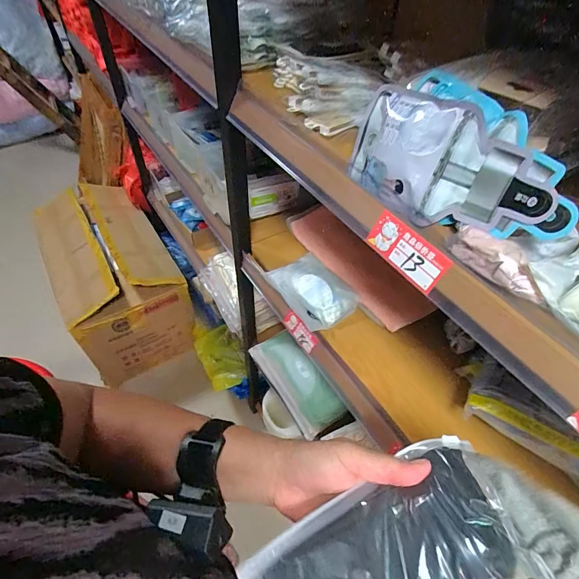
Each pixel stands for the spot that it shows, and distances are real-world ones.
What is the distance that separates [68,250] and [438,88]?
1.45m

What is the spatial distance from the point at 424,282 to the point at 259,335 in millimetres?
791

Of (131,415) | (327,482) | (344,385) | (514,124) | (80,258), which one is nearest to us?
(327,482)

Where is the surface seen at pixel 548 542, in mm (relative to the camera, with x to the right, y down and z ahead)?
(181, 177, 250)

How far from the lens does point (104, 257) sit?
1377 mm

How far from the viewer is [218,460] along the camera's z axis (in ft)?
0.98

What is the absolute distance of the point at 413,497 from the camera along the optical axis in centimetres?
25.4

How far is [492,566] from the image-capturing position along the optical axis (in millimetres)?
223

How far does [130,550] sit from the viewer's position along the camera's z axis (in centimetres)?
19.3

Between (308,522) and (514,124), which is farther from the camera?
(514,124)

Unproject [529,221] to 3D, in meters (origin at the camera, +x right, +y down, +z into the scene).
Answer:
(0.187, -0.053, 0.287)

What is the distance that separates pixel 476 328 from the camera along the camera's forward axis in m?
0.32

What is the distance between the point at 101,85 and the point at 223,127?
4.084ft

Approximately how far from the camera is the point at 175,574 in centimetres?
21.4

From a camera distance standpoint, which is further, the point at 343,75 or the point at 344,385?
the point at 344,385

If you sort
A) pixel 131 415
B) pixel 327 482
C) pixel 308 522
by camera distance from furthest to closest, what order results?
pixel 131 415 > pixel 327 482 > pixel 308 522

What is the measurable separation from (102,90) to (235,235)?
58.79 inches

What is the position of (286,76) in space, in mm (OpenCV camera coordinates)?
(-4, -301, 531)

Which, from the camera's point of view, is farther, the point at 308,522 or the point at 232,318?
the point at 232,318

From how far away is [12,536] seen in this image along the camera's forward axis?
16.2 centimetres

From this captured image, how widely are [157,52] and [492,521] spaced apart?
2.810ft

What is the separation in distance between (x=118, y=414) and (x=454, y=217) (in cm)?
34.8

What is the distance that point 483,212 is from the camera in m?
0.31
